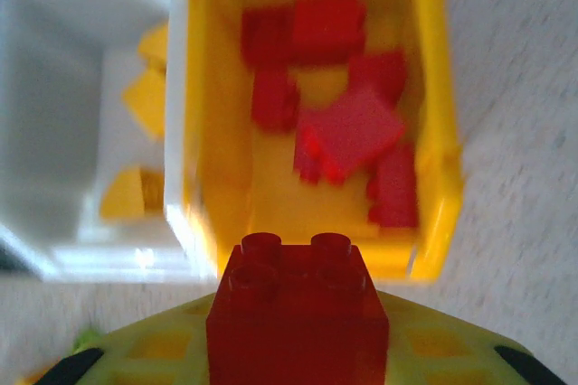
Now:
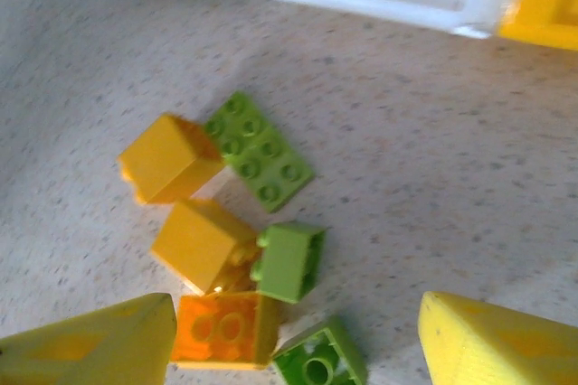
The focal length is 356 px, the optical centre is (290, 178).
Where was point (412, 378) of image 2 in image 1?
out of view
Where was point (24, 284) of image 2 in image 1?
out of view
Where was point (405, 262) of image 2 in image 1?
out of view
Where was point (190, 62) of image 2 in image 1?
[41, 309]
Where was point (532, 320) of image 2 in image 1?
on the gripper
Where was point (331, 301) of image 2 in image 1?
out of view
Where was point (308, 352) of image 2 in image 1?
out of view
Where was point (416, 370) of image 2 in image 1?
out of view
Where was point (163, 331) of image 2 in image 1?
on the gripper
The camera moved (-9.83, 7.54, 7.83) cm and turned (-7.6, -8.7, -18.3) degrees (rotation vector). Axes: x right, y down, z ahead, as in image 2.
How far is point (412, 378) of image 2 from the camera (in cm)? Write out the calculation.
Match in image 1: out of view, so can't triangulate
Estimated depth ≈ 16.5 cm
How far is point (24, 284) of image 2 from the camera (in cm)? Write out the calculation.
Match in image 1: out of view, so can't triangulate
Estimated depth ≈ 24.4 cm
